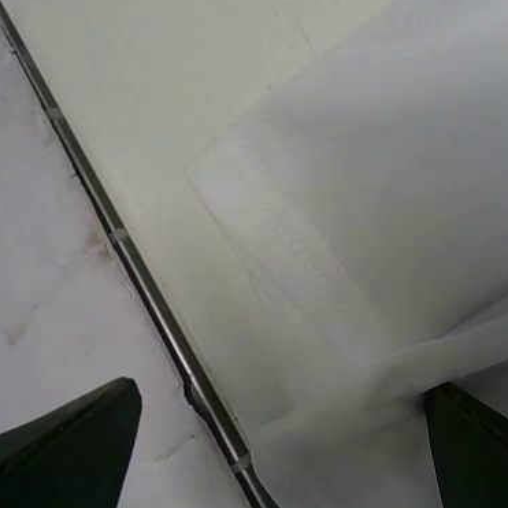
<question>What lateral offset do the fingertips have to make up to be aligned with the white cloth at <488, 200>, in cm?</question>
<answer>5.1 cm right to line up with the white cloth at <488, 200>.</answer>
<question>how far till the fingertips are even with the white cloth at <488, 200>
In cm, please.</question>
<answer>Around 2.6 cm to go.</answer>
